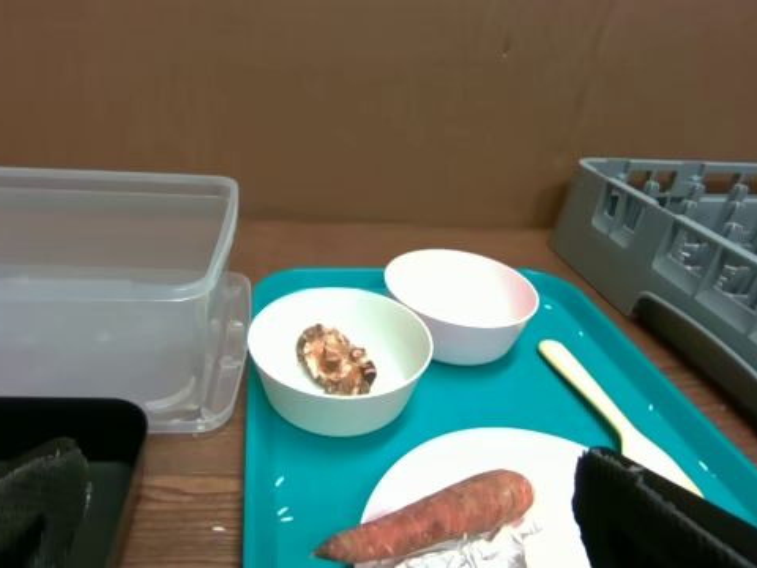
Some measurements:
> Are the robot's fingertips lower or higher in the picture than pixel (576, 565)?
The robot's fingertips are higher in the picture.
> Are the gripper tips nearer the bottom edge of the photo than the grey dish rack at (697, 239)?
Yes.
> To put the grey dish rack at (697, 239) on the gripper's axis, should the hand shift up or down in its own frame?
Shift down.
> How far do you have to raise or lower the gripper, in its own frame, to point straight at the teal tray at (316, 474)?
The gripper should go 15.6 centimetres down.
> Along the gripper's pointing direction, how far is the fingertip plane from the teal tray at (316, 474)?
It's 14.7 centimetres.
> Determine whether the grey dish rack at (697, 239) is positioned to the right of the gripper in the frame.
Yes
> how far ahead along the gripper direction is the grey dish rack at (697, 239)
Close to 31.5 centimetres.
